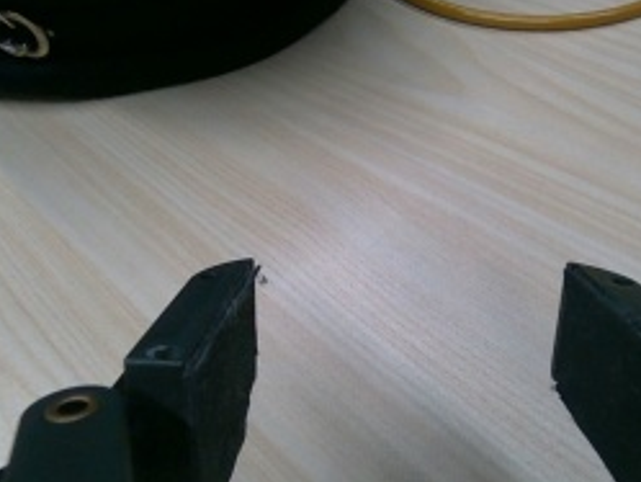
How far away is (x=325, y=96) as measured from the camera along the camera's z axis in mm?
209

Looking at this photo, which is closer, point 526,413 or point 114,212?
point 526,413

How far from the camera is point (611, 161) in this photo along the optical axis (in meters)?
0.17

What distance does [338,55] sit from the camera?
0.732ft

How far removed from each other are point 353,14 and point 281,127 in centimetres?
7.1

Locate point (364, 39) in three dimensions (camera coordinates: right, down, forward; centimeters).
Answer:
(1.8, -8.1, 22.6)

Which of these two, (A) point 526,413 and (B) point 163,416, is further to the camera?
(A) point 526,413

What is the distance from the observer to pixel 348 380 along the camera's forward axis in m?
0.14

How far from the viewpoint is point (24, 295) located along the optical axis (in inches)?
6.80

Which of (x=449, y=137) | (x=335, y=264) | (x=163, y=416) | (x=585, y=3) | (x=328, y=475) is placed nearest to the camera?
(x=163, y=416)

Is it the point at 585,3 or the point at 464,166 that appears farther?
the point at 585,3

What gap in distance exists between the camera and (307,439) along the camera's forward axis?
0.13m

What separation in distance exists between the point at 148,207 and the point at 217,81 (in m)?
0.06

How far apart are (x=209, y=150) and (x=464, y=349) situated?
0.370 feet

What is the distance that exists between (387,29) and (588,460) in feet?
0.58

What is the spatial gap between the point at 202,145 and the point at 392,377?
0.11 m

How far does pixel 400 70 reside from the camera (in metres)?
0.21

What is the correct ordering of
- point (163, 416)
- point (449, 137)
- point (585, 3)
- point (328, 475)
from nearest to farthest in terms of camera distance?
point (163, 416) < point (328, 475) < point (449, 137) < point (585, 3)

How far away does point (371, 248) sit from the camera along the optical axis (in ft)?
0.54

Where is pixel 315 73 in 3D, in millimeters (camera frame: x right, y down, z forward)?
(-2, -64, 218)

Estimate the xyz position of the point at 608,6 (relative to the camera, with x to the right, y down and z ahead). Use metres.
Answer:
(0.115, -0.094, 0.219)

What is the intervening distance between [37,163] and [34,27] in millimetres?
49

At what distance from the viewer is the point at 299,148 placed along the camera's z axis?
19.5 centimetres
